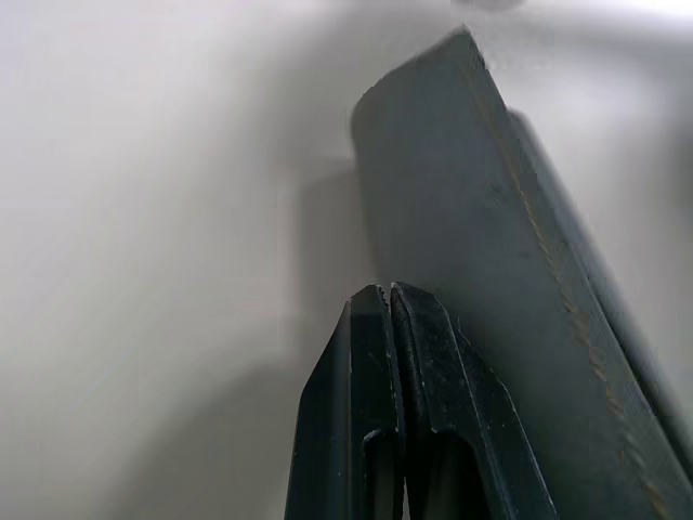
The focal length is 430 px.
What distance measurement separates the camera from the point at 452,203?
0.337 feet

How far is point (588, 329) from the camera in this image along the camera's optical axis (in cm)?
7.1

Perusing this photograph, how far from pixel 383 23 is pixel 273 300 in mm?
187

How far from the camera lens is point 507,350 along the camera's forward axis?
0.079 meters

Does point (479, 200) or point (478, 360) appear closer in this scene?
point (478, 360)

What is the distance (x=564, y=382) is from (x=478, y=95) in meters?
0.066

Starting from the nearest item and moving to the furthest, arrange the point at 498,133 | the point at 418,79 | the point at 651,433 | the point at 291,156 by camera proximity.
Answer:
the point at 651,433 → the point at 498,133 → the point at 418,79 → the point at 291,156

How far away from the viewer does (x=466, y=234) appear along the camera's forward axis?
0.317 feet

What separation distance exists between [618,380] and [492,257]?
3.2 cm

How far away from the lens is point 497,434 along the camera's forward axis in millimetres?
60

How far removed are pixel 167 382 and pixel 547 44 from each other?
0.279 meters

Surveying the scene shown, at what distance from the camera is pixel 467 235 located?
9.7cm

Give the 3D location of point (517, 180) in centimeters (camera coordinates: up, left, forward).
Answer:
(1.7, -3.4, 8.7)

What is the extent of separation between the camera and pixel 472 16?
0.263 meters

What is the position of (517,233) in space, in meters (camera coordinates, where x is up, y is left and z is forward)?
(0.006, -0.033, 0.085)

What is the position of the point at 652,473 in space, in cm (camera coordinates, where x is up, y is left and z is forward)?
(-3.1, -4.4, 6.1)

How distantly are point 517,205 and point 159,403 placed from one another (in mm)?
97

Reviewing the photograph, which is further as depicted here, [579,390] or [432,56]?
[432,56]

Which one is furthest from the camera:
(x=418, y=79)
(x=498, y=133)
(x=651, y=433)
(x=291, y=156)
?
(x=291, y=156)

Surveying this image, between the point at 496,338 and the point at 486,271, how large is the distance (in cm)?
1.5

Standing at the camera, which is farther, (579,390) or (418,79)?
(418,79)

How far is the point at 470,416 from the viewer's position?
0.061 meters

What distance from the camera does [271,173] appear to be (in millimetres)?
159
